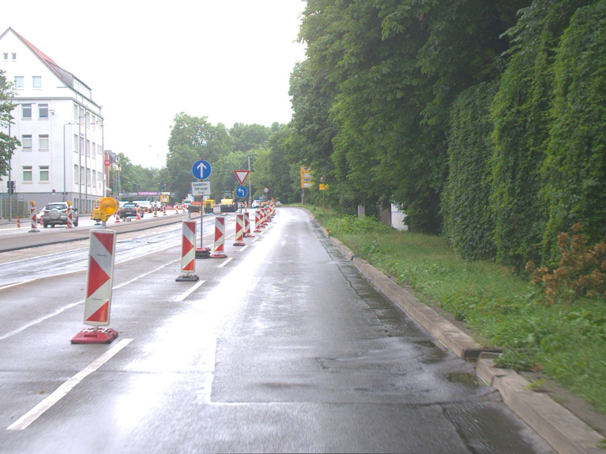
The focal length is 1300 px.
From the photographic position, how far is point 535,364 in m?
11.0

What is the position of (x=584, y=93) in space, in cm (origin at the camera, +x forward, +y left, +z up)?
(1827, -396, 187)

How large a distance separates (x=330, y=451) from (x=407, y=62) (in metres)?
25.9

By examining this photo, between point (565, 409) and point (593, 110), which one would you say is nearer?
point (565, 409)

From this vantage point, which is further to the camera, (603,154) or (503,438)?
(603,154)

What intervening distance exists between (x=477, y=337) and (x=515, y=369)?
2.88 meters

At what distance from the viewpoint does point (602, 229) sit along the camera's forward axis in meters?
18.0

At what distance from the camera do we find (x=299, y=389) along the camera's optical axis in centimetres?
1068

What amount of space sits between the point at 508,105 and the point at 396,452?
20451 millimetres

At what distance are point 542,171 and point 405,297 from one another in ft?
11.8

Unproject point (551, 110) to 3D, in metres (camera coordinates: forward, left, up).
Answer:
(22.26, -4.26, 1.99)

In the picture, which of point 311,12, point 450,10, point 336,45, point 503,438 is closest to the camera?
point 503,438

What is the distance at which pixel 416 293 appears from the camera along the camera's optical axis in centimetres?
2081

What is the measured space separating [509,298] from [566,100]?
475cm

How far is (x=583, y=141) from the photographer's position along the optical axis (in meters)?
18.2

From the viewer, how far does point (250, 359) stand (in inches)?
505

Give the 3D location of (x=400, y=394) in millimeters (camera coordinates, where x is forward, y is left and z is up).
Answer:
(10561, -791, -1356)

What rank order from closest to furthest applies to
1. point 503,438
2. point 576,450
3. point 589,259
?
point 576,450 → point 503,438 → point 589,259

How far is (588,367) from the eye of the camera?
10.1m

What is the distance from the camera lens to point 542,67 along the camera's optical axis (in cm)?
2256

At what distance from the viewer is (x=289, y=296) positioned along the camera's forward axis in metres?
21.8

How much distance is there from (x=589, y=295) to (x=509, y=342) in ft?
12.2

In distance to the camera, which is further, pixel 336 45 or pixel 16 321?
pixel 336 45
